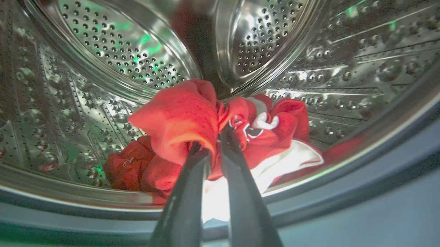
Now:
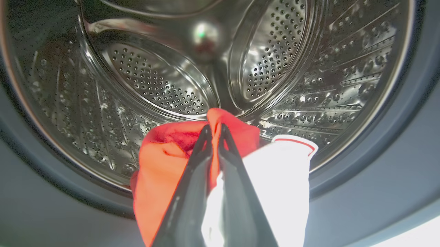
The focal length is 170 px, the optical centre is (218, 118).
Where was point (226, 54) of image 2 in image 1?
[212, 14]
